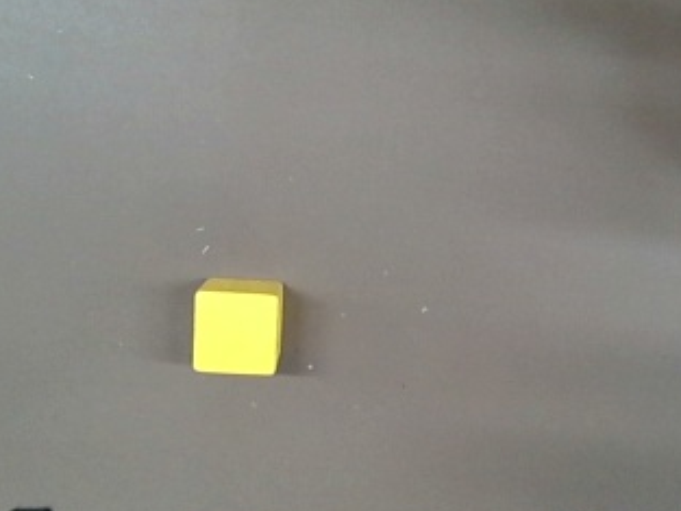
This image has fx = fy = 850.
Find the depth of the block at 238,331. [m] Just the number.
0.492

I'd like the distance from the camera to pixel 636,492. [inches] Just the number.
22.0

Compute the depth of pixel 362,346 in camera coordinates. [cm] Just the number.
55.1

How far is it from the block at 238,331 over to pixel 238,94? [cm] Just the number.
15.1

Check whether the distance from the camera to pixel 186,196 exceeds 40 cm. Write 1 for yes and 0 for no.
1

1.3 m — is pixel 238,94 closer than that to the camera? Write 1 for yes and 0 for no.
1

